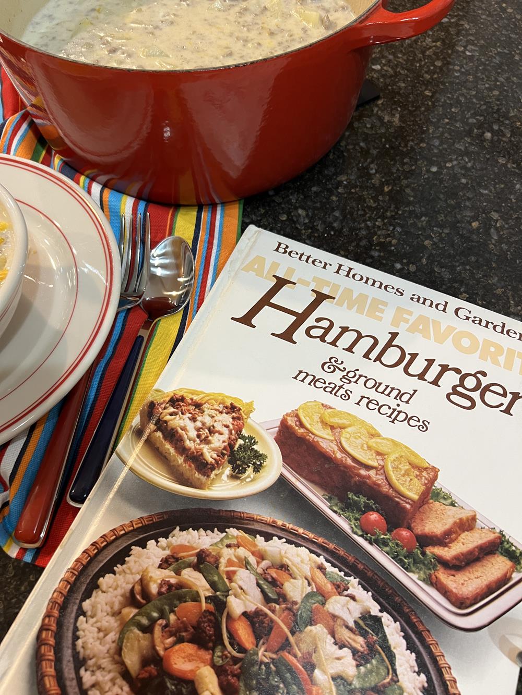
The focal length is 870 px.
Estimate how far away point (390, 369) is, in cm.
44.4
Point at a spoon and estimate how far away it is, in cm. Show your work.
Position in the image: (157, 307)
Endpoints: (76, 505), (185, 240)
Size in pixels = √((185 − 76)² + (505 − 240)²) = 287 px
True size ≈ 15.3 cm
Distance = focal length × true size / size in pixels = 870 × 15.3 / 287 = 46.4 cm
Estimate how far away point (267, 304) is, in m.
0.465
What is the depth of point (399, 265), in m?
0.494
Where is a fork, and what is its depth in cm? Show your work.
Position in the image: (76, 397)
Endpoints: (24, 547), (149, 219)
Size in pixels = √((149 − 24)² + (547 − 219)²) = 351 px
True size ≈ 16.6 cm
Distance = focal length × true size / size in pixels = 870 × 16.6 / 351 = 41.1 cm
